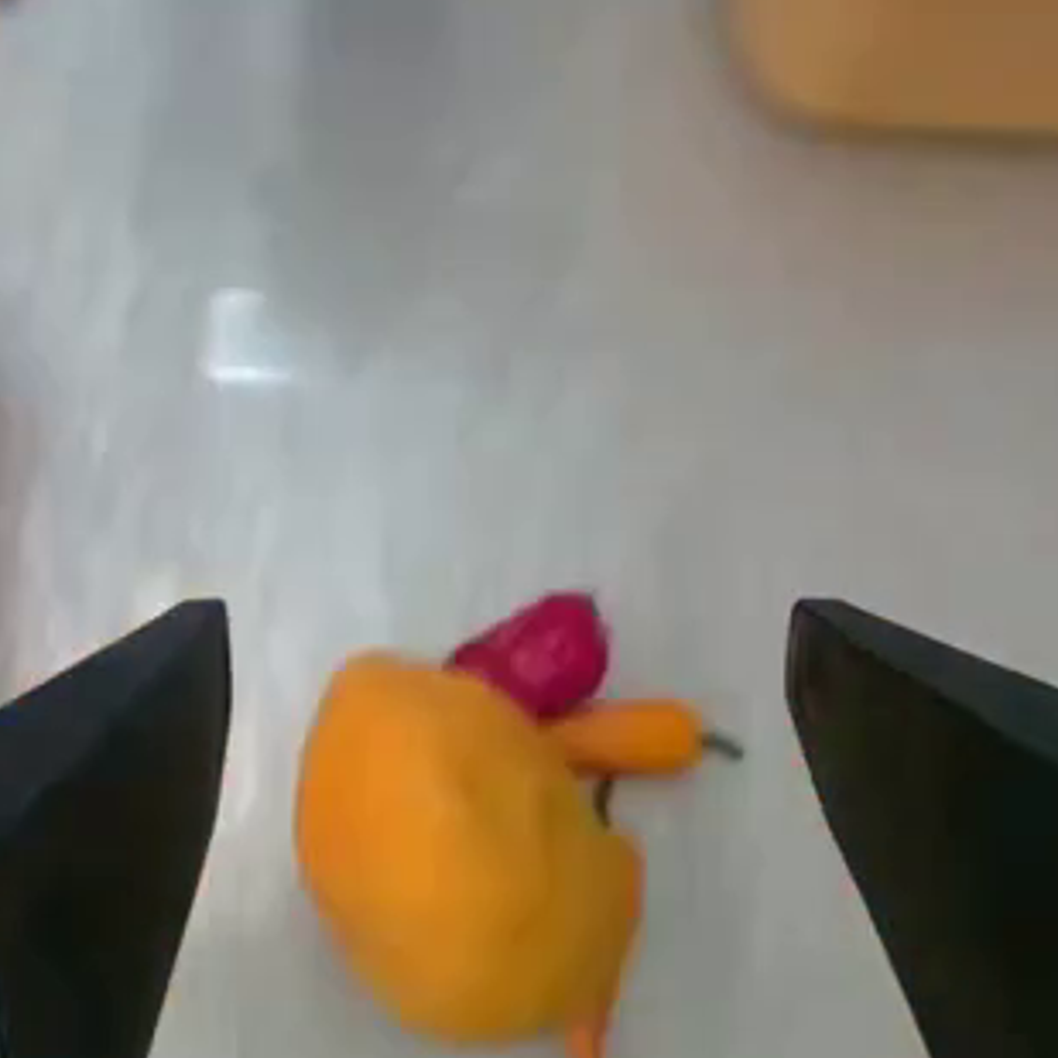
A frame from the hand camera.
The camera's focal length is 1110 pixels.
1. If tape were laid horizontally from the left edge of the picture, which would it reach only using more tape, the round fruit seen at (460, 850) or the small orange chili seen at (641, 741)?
the small orange chili
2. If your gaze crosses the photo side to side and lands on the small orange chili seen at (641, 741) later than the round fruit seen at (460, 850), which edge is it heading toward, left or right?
right
